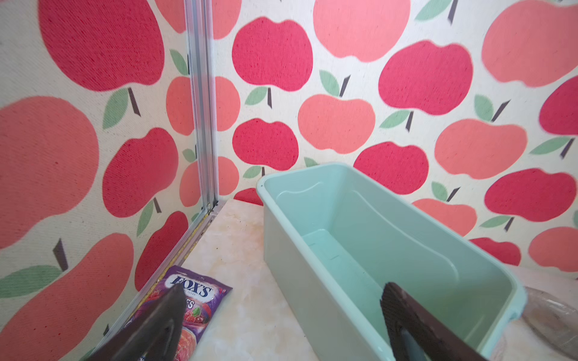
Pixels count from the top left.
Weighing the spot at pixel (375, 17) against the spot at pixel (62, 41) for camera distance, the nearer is the spot at pixel (62, 41).
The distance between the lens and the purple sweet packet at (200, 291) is 37.1 centimeters.
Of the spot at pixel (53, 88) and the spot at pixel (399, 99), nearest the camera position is the spot at pixel (53, 88).
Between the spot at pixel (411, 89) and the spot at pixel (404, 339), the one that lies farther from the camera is the spot at pixel (411, 89).
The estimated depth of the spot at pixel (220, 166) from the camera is 61.4 centimeters.
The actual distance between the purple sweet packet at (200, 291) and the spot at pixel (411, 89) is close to 58.7 centimeters.
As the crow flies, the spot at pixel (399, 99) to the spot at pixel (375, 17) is 16.6 centimeters.
